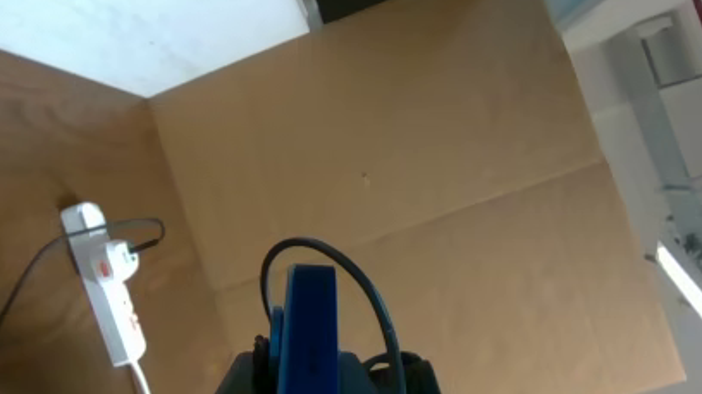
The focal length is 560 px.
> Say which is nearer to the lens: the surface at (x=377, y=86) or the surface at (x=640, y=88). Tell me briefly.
The surface at (x=377, y=86).
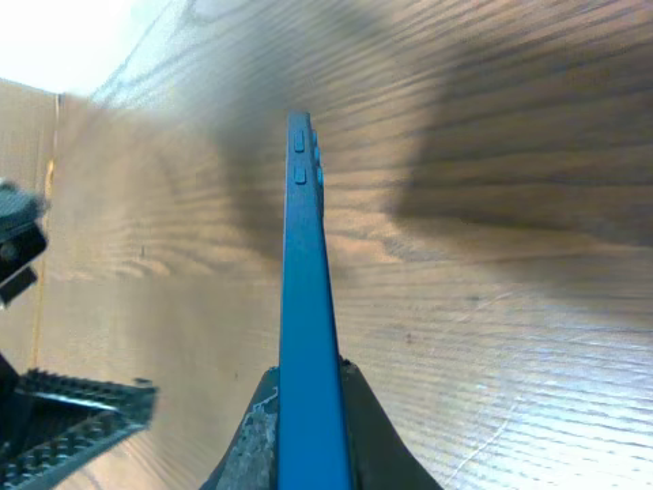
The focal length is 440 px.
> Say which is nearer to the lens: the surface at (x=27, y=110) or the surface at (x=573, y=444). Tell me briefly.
The surface at (x=573, y=444).
